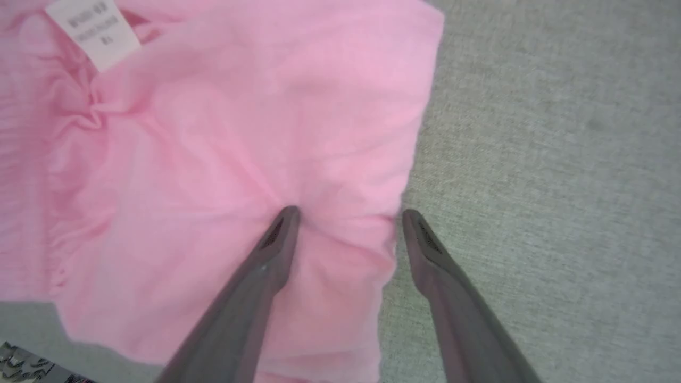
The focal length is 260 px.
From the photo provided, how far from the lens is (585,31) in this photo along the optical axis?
0.10 m

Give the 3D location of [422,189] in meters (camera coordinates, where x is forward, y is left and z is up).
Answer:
(0.108, -0.033, 0.000)

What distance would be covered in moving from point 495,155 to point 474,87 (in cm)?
2.8

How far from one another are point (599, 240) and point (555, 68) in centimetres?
7.2

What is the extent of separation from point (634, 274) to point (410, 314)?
9.4 centimetres

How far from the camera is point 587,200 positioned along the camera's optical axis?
104 mm

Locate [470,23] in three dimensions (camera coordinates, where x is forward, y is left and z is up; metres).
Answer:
(0.104, -0.051, 0.067)

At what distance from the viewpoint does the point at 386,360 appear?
0.11m

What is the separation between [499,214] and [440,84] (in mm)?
58

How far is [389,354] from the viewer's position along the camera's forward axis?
114mm

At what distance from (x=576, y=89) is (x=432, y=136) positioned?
0.06 m

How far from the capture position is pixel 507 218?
10.6cm

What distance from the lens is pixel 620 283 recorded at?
104 mm

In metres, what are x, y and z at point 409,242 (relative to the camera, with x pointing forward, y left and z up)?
(0.093, -0.024, -0.018)

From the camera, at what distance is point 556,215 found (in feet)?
0.34

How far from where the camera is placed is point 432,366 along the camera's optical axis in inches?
4.42

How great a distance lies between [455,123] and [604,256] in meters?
0.08

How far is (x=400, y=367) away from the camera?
114 millimetres
